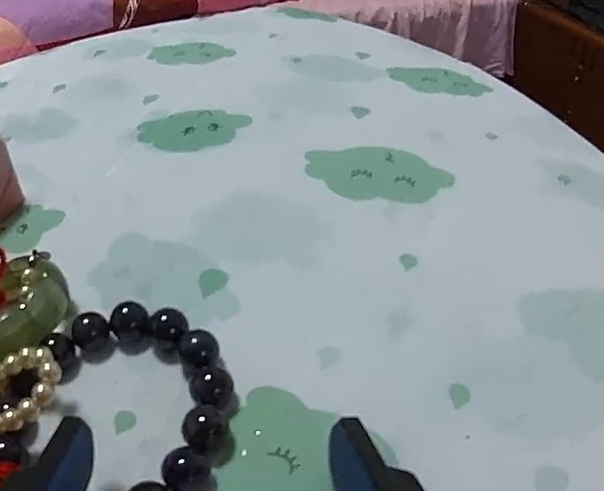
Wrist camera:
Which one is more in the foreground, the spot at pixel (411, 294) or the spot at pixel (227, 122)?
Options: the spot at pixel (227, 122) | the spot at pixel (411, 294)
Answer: the spot at pixel (411, 294)
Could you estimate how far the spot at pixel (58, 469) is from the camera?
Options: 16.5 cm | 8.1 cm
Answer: 8.1 cm
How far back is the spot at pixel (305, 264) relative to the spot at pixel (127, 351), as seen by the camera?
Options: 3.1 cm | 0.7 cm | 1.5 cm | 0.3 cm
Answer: 3.1 cm
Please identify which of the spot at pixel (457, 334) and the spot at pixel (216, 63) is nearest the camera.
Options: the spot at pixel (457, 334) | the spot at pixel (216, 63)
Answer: the spot at pixel (457, 334)
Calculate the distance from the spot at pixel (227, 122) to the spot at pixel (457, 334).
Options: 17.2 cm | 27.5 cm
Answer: 17.2 cm
